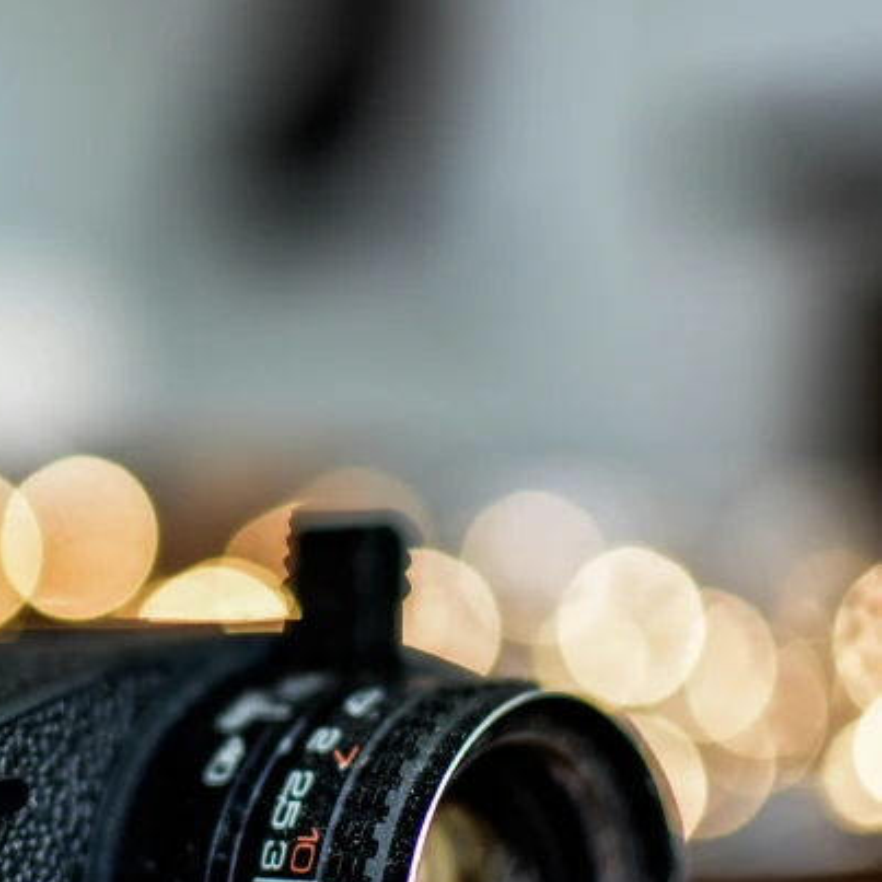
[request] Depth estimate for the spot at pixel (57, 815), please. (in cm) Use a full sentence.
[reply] From the lens, the spot at pixel (57, 815) is about 27.0 centimeters away.
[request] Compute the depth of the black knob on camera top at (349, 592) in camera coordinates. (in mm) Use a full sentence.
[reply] In camera coordinates, the black knob on camera top at (349, 592) has a depth of 289 millimeters.
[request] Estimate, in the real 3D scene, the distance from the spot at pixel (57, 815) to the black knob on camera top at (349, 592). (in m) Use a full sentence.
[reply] The distance from the spot at pixel (57, 815) to the black knob on camera top at (349, 592) is 0.043 meters.
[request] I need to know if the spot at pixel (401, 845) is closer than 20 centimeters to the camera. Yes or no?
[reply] no
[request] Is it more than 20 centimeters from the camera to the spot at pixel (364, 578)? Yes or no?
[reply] yes
